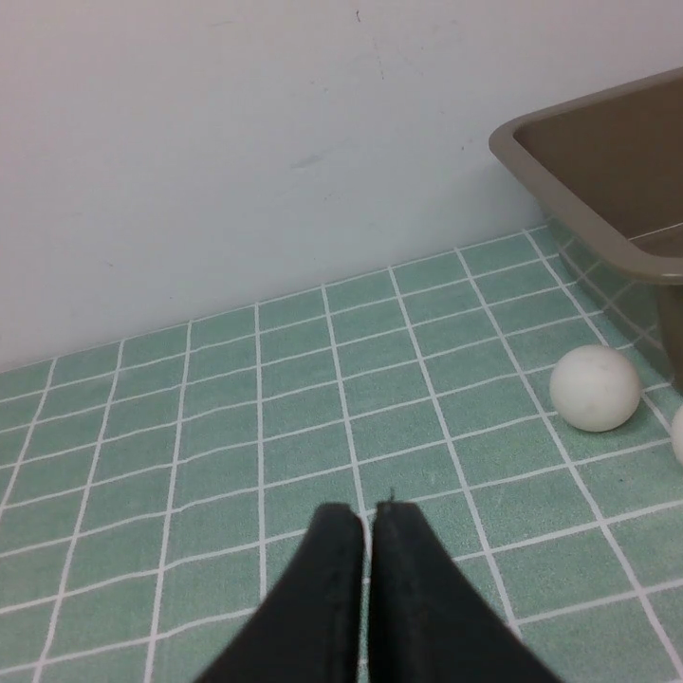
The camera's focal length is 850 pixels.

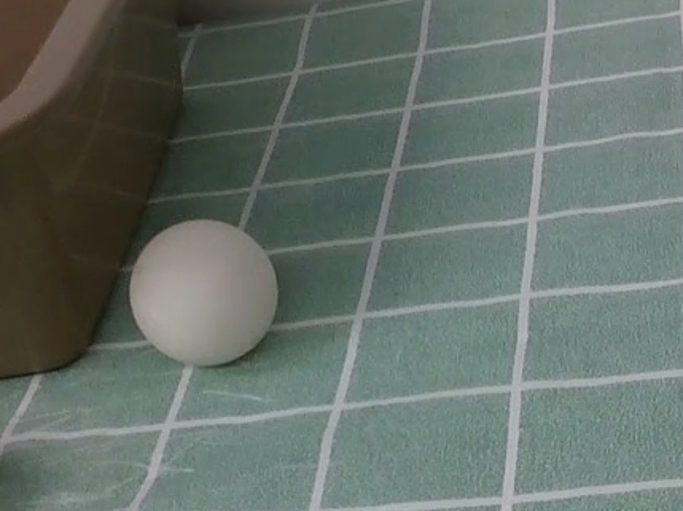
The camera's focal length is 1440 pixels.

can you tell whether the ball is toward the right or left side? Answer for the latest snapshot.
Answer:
left
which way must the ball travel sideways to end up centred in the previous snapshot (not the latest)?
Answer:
left
